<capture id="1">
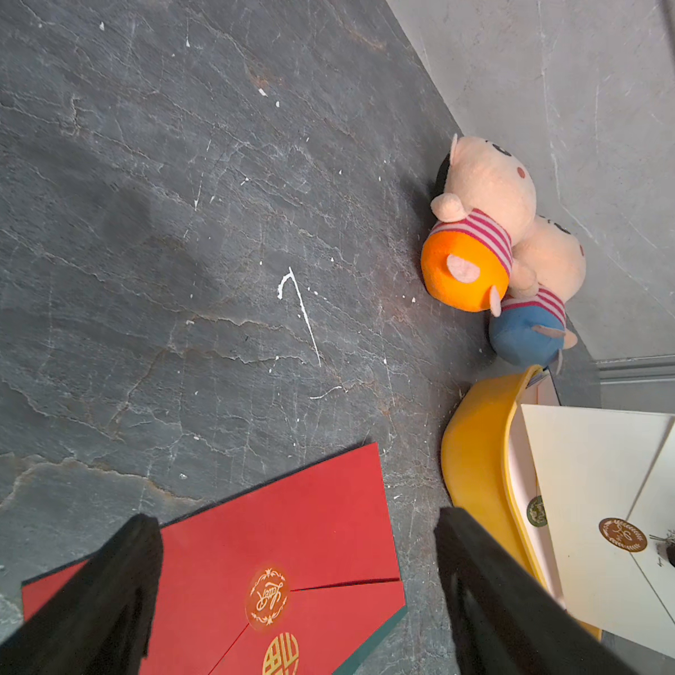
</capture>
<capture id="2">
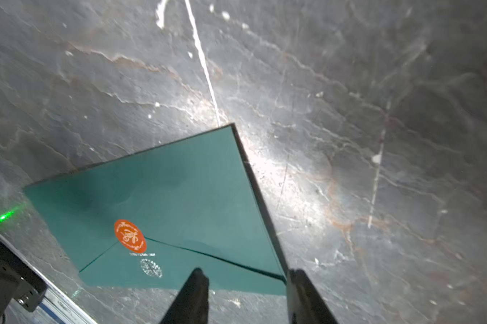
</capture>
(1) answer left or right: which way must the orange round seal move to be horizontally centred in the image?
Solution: right
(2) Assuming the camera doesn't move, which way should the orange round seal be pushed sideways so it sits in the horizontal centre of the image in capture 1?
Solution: left
